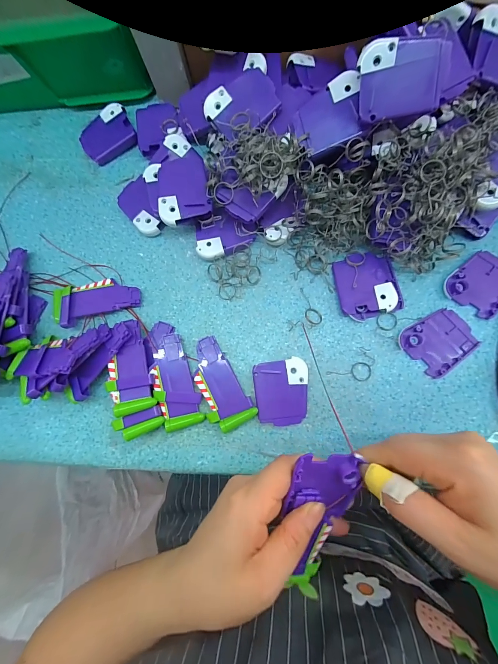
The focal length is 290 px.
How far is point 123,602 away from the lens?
0.704 ft

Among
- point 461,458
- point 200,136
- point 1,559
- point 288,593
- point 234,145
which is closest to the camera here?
point 461,458

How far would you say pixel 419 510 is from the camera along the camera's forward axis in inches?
6.54

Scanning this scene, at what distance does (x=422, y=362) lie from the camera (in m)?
0.27

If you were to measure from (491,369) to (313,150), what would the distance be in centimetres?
25.7

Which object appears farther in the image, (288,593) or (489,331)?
(489,331)

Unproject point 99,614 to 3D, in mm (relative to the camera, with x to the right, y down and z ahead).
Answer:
(-116, 219, 224)

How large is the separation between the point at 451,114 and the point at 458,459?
0.971 feet

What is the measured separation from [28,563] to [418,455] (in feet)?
3.11

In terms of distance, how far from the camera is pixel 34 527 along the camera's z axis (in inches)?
27.98

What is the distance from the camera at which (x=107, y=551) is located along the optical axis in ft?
2.12

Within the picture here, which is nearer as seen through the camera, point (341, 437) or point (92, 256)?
point (341, 437)

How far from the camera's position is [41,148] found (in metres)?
0.34

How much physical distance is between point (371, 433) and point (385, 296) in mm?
130

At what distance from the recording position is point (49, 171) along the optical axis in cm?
33.4

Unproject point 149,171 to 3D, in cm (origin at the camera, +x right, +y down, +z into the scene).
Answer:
(-10.0, -16.1, 28.9)

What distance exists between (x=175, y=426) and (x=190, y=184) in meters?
0.24

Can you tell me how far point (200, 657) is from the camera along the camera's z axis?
7.33 inches

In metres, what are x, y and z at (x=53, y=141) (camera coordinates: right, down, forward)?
(-0.230, -0.224, 0.339)

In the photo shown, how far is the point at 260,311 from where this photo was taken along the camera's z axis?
0.29 m

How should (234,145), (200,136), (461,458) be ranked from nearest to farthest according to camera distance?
(461,458) → (234,145) → (200,136)

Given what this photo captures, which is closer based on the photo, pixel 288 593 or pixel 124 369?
pixel 288 593

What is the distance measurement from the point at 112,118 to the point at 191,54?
4.23 inches
